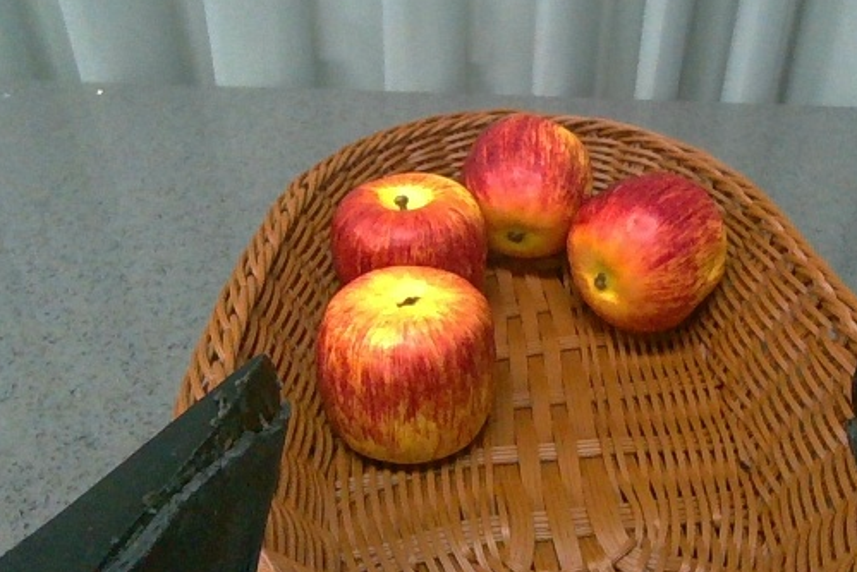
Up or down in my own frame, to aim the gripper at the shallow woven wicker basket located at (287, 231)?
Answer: down
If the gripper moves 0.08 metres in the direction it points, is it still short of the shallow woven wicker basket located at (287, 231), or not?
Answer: yes
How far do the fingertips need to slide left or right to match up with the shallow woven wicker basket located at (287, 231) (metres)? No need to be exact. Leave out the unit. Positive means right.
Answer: -0.10
